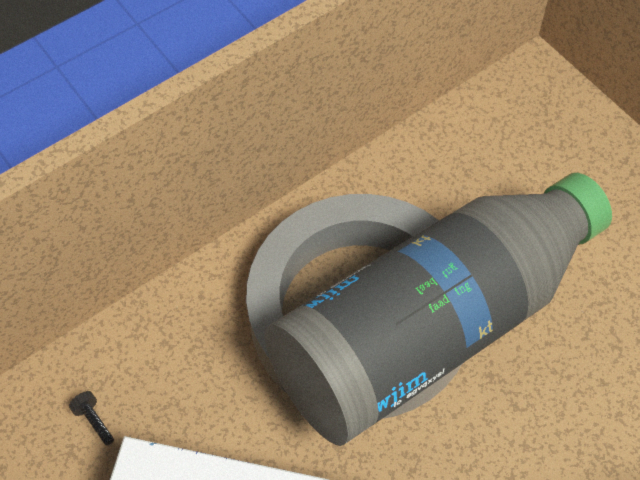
What gripper opening do I need for the bottle, in cm? Answer: Around 5.3 cm
Give the 3D distance separating the bolt at column 86, row 408 and the bottle at column 430, row 304. (Unit: cm) Answer: Around 16.7 cm
If you measured the bottle with a tape, what would you get along its longest side, in cm? Answer: Around 16.4 cm
